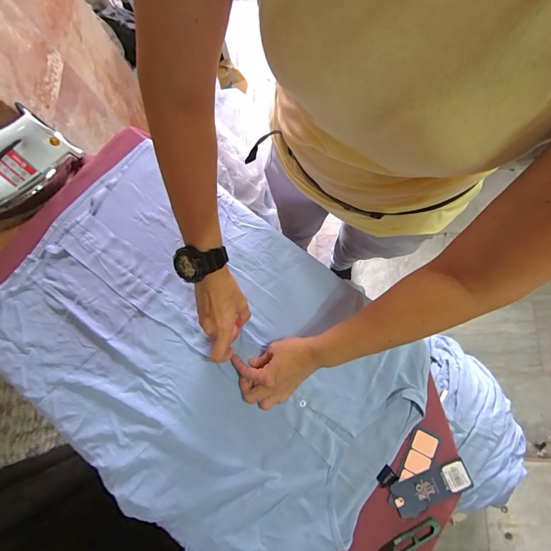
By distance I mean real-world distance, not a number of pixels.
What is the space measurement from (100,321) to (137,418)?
0.171m

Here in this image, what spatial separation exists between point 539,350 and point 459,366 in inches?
30.81

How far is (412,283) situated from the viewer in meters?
0.350

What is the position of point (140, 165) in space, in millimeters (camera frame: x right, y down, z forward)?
(-256, -209, 612)

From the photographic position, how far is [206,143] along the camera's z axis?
378 mm

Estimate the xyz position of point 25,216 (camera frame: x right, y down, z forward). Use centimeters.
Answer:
(-47.0, -11.1, 61.3)

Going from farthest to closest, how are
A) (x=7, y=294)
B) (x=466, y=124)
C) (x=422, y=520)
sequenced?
(x=7, y=294), (x=422, y=520), (x=466, y=124)

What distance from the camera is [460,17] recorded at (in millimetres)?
179

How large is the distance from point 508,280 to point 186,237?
0.354 m

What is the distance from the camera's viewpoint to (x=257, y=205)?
4.097ft

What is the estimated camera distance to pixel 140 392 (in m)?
0.514

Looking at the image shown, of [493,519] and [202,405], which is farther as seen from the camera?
[493,519]

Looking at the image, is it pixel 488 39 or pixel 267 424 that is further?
pixel 267 424

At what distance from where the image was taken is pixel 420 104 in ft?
0.753

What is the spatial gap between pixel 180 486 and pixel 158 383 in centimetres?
15.1

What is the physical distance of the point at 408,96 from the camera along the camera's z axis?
0.230m

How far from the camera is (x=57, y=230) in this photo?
0.583m

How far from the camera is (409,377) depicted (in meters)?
0.497

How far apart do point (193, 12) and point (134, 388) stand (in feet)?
1.634

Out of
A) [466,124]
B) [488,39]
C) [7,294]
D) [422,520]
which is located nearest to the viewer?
[488,39]

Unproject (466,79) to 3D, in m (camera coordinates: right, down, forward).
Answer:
(0.126, -0.129, 0.201)

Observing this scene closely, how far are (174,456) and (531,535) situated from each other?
1.364 m

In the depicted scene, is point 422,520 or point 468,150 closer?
point 468,150
